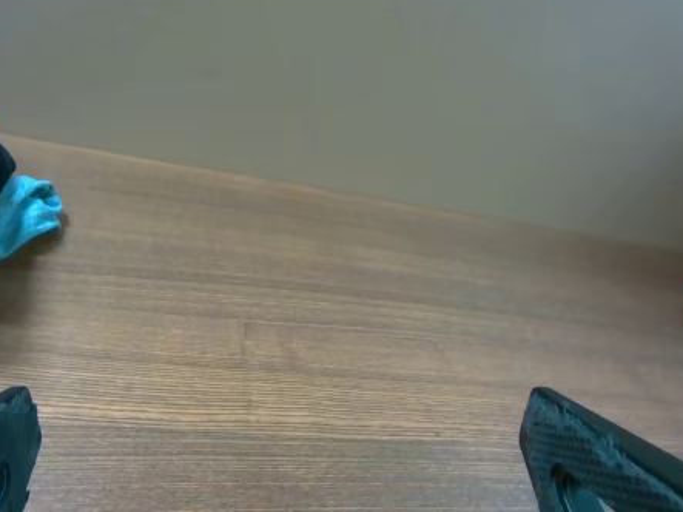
### How deep is the cloth at (x=28, y=204) relative to the fingertips, in the gripper's pointing direction?
~29.2 cm

### Relative to the gripper, how far over to the left or right is the cloth at (x=28, y=204)?
left by 20.1 cm

